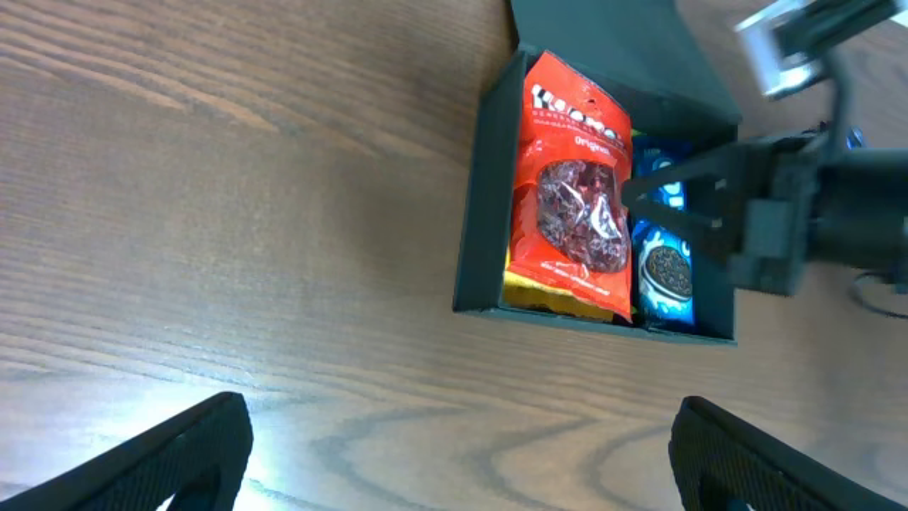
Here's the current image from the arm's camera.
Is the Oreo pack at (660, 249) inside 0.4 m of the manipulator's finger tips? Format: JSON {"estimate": true}
